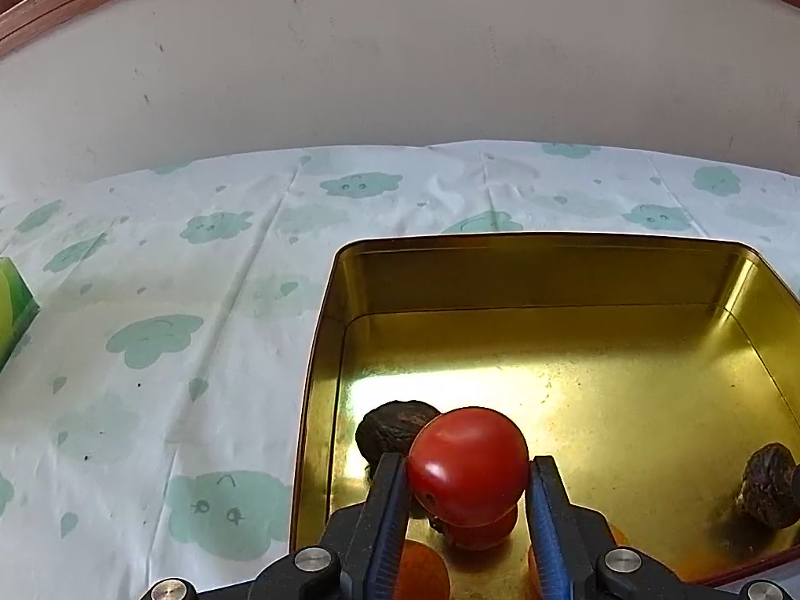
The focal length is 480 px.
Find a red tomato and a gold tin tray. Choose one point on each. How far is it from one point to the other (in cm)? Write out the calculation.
Red tomato: pixel (469, 457), depth ≈ 11.0 cm
Gold tin tray: pixel (648, 361), depth ≈ 24.7 cm
Difference across the image ≈ 9.9 cm
Depth difference = 24.7 − 11.0 = 13.7 cm
Total distance = √(difference across the image² + depth difference²) = √(9.9² + 13.7²) = 16.9 cm
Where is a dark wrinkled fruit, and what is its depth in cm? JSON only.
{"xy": [394, 422], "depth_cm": 18.0}
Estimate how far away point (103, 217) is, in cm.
36.0
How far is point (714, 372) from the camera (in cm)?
24.2
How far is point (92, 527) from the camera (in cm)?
16.0
